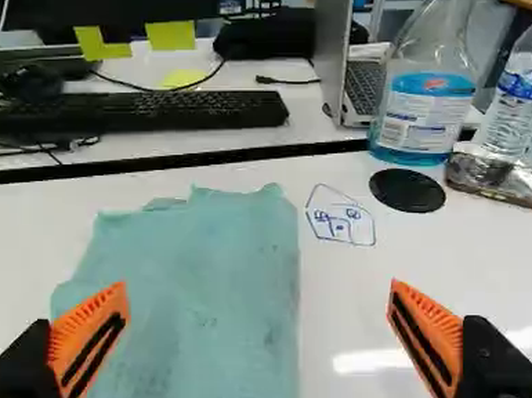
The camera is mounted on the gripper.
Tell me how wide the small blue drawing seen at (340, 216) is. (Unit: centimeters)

7.6 cm

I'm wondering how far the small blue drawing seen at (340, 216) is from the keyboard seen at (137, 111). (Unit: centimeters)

34.5 cm

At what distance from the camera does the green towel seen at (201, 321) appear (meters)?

0.265 m

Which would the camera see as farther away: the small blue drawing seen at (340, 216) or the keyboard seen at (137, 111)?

The keyboard

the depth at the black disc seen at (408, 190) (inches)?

16.1 in

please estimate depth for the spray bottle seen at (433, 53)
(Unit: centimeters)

37.0 cm

